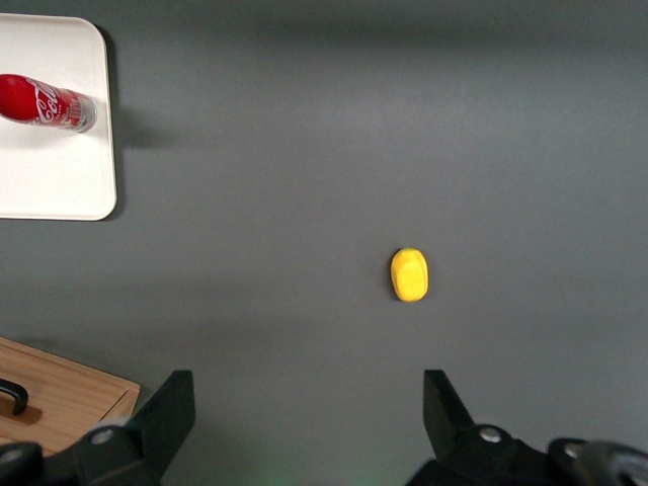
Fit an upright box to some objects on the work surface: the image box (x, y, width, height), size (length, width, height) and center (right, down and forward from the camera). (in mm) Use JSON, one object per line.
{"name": "yellow computer mouse", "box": [391, 248, 37, 54], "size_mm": [73, 50, 43], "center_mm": [122, 44, 574]}

